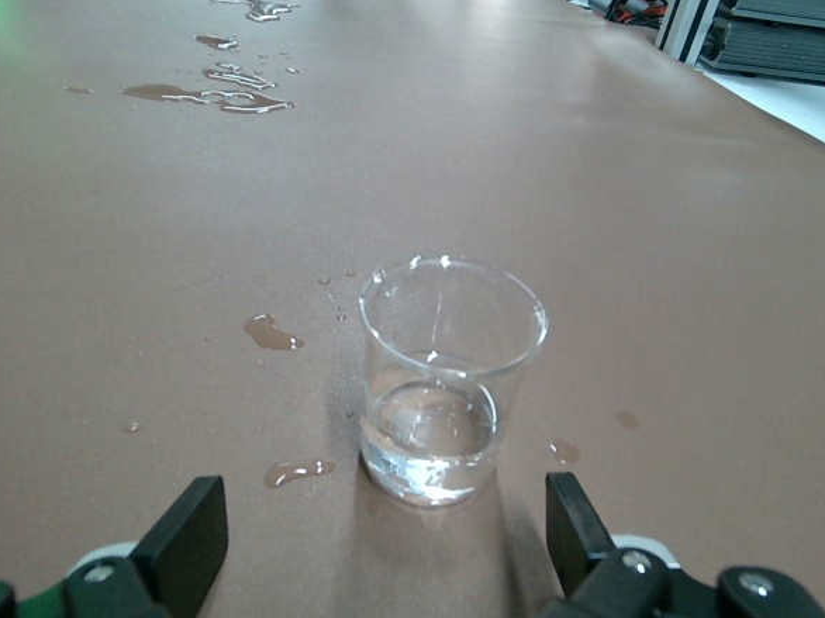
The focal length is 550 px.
[request] Figure out whether the cup near x=454, y=325 lies left or right of the hand.
[reply] Right.
[request] The cup near x=454, y=325 is how far from the camera?
[reply] About 23.5cm.
[request] Point the gripper at the cup near x=454, y=325: going by the camera picture, up or down?
[reply] Up.
